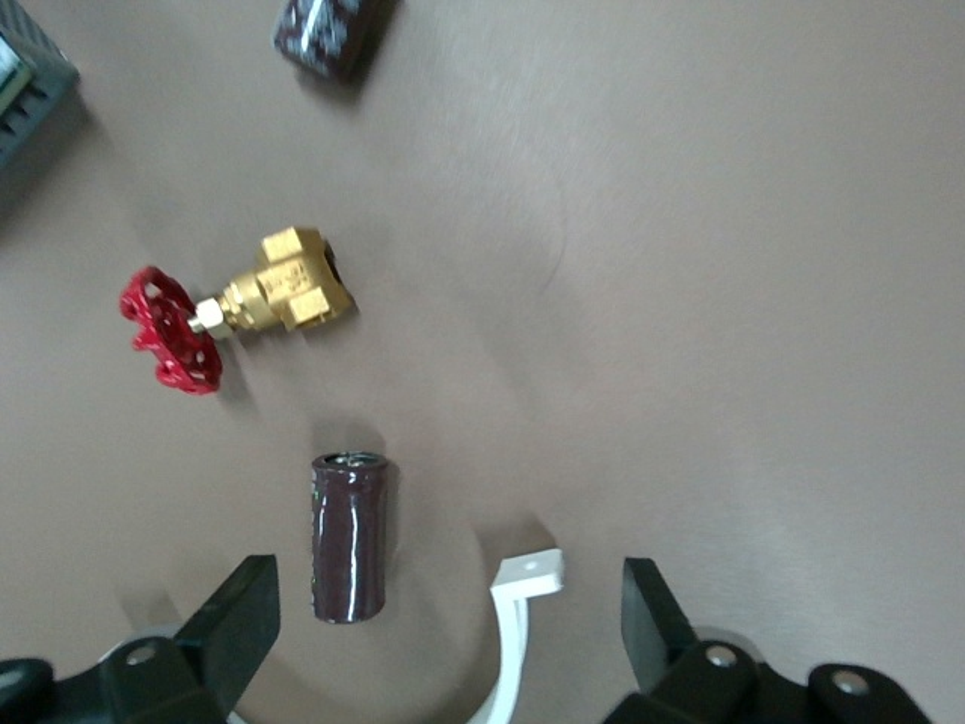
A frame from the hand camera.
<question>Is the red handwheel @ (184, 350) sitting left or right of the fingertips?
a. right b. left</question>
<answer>b</answer>
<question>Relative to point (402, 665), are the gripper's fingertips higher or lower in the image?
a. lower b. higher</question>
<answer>b</answer>
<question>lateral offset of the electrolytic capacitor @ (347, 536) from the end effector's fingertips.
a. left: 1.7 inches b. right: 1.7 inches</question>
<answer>a</answer>
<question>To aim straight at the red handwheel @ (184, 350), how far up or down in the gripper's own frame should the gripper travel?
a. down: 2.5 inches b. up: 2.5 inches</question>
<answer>b</answer>
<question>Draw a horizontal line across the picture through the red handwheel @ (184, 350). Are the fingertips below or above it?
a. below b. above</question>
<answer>a</answer>
